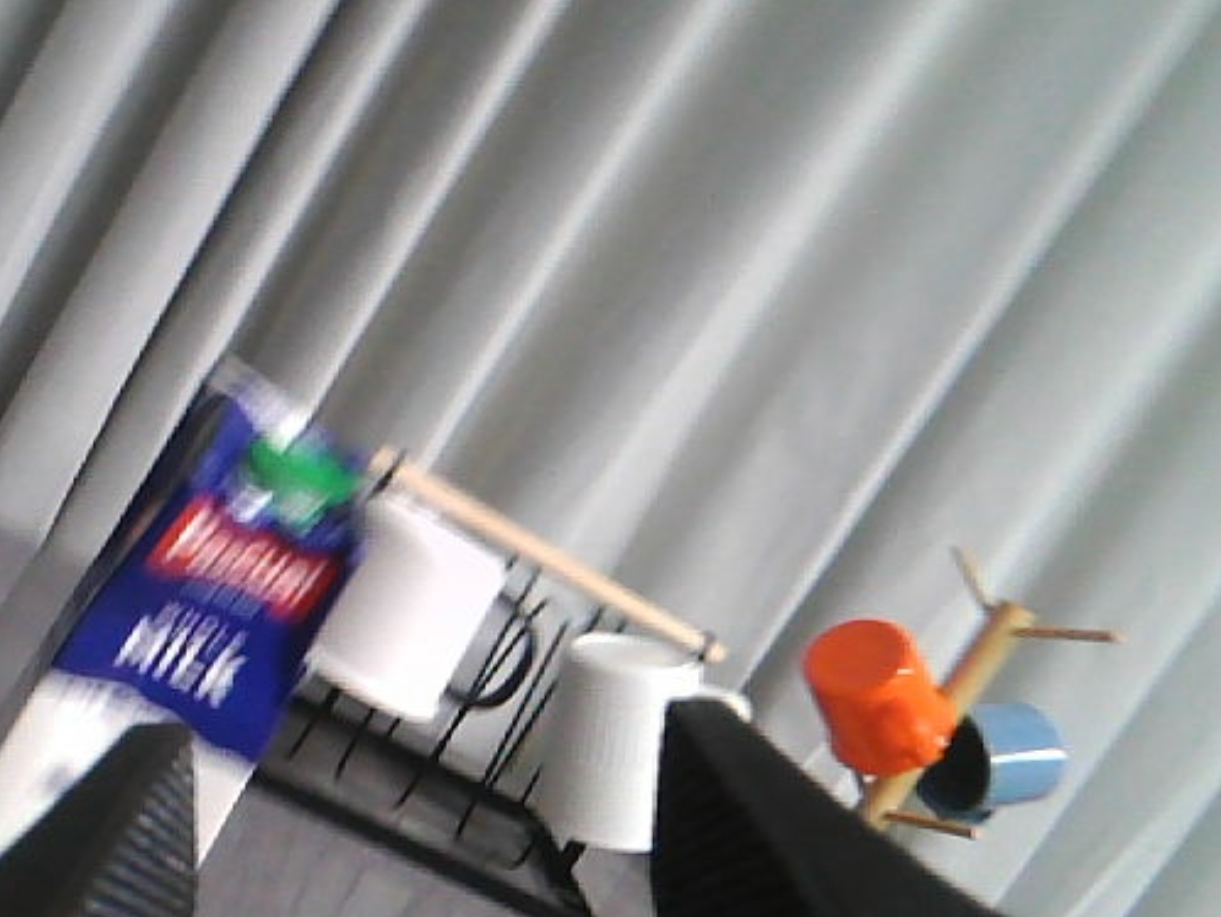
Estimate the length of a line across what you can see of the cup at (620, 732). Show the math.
Physical size ≈ 11.8 cm
Edge pixels: (550, 827), (680, 654)
Apparent size = √((680 − 550)² + (827 − 654)²) = 216 px
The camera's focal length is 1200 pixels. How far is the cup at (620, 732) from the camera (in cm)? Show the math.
Distance from the camera = focal length × physical size / apparent size = 1200 × 11.8 / 216 = 65.6 cm
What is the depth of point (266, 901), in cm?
53.0
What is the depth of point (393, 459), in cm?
66.6
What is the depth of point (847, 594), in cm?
87.6
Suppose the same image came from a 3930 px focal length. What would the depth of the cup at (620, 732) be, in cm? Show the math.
Distance from the camera = focal length × physical size / apparent size = 3930 × 11.8 / 216 = 214.7 cm
